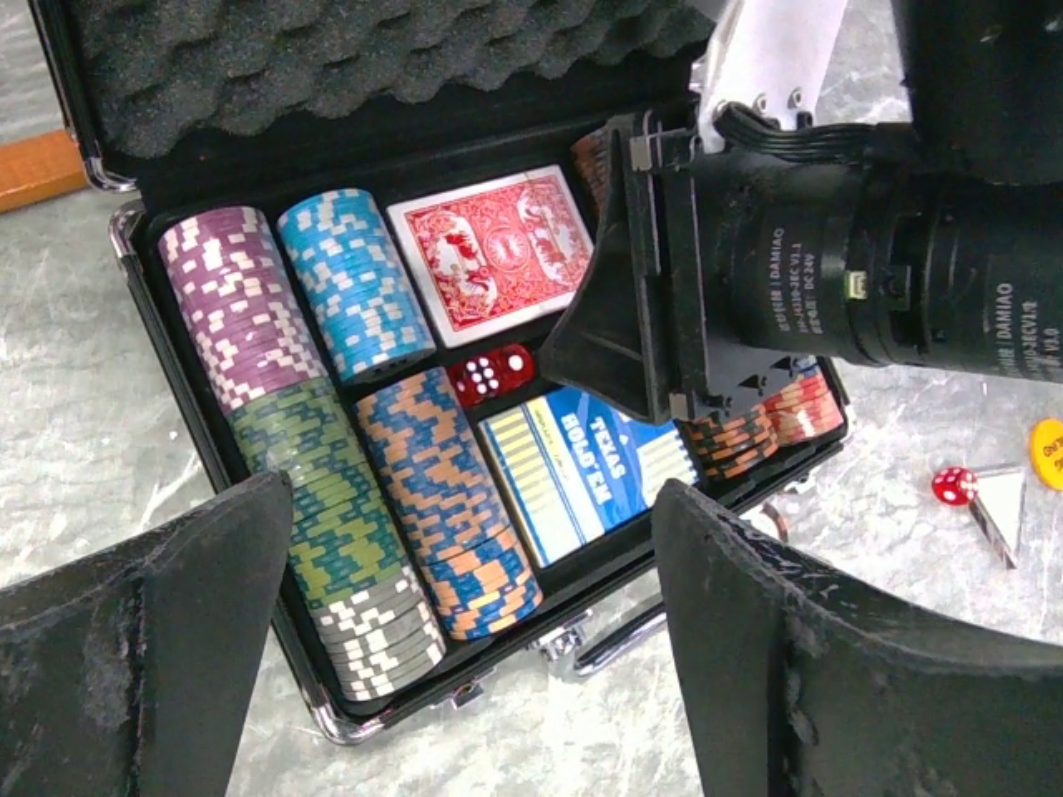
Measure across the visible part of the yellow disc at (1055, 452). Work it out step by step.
Actual span ≈ 5.0 cm
Endpoints: (1050, 418), (1062, 490)
Span in pixels = √((1062 - 1050)² + (490 - 418)²) = 73 px
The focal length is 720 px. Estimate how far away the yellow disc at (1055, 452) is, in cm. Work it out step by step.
Distance from the camera = focal length × actual span / span in pixels = 720 × 5.0 / 73 = 49.3 cm
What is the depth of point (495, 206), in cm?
32.0
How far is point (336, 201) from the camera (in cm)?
26.7
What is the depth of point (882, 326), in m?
0.182
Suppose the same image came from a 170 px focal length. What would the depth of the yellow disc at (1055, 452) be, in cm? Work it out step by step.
Distance from the camera = focal length × actual span / span in pixels = 170 × 5.0 / 73 = 11.6 cm
